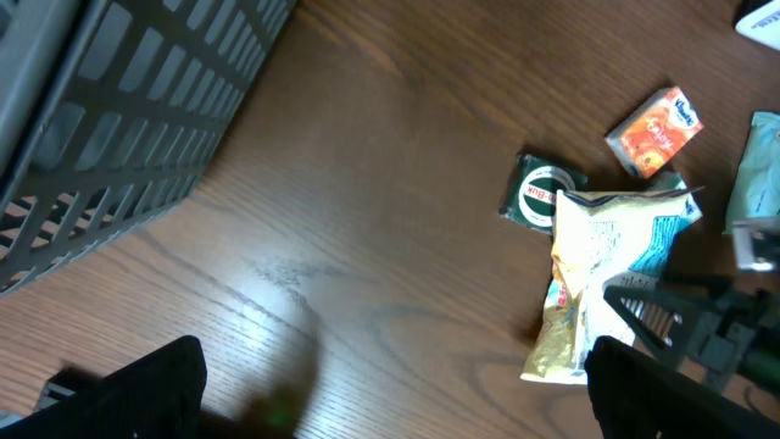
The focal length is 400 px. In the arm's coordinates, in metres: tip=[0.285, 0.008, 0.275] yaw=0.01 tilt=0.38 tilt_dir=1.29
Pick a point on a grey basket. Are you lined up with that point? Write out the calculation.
Grey basket: pixel (161, 59)
Going straight down, the gripper lands at: (358, 228)
Error right in the picture ≈ -0.091 m
Error up in the picture ≈ 0.097 m
Picture right, in the arm's axes = (cos(yaw), sin(yaw)) = (cos(0.01), sin(0.01)) = (1.000, 0.010)
Picture up, in the arm's axes = (-sin(yaw), cos(yaw)) = (-0.010, 1.000)
Move = error right × picture right + error up × picture up = -0.091 × (1.000, 0.010) + 0.097 × (-0.010, 1.000) = (-0.092, 0.096) m
Target = tip + move = (0.285, 0.008) + (-0.092, 0.096) = (0.193, 0.104) m
Length of the move = √((-0.092)² + 0.096²) = 0.133 m
Lined up (within 0.02 m)? 0.133 ≥ 0.02, so no
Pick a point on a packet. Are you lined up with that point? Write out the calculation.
Packet: pixel (529, 203)
Going straight down, the gripper lands at: (358, 228)
Error right in the picture ≈ 0.156 m
Error up in the picture ≈ 0.025 m
Picture right, in the arm's axes = (cos(yaw), sin(yaw)) = (cos(0.01), sin(0.01)) = (1.000, 0.010)
Picture up, in the arm's axes = (-sin(yaw), cos(yaw)) = (-0.010, 1.000)
Move = error right × picture right + error up × picture up = 0.156 × (1.000, 0.010) + 0.025 × (-0.010, 1.000) = (0.156, 0.027) m
Target = tip + move = (0.285, 0.008) + (0.156, 0.027) = (0.441, 0.035) m
Length of the move = √(0.156² + 0.027²) = 0.158 m
Lined up (within 0.02 m)? 0.158 ≥ 0.02, so no
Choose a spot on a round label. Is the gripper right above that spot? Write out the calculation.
Round label: pixel (549, 178)
Going straight down, the gripper lands at: (358, 228)
Error right in the picture ≈ 0.172 m
Error up in the picture ≈ 0.048 m
Picture right, in the arm's axes = (cos(yaw), sin(yaw)) = (cos(0.01), sin(0.01)) = (1.000, 0.010)
Picture up, in the arm's axes = (-sin(yaw), cos(yaw)) = (-0.010, 1.000)
Move = error right × picture right + error up × picture up = 0.172 × (1.000, 0.010) + 0.048 × (-0.010, 1.000) = (0.172, 0.050) m
Target = tip + move = (0.285, 0.008) + (0.172, 0.050) = (0.457, 0.058) m
Length of the move = √(0.172² + 0.050²) = 0.179 m
Lined up (within 0.02 m)? 0.179 ≥ 0.02, so no
